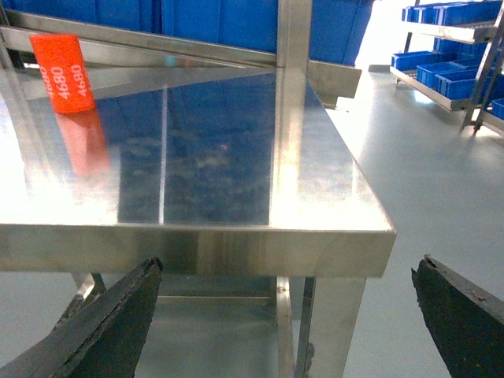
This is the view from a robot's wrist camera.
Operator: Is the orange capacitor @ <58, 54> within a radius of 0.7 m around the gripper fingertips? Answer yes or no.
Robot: yes
